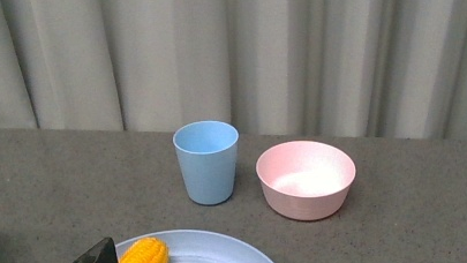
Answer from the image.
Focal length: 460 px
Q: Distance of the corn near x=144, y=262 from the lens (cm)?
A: 42.7
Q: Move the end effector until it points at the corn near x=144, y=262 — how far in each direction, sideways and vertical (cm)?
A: 11.5 left, 23.7 down
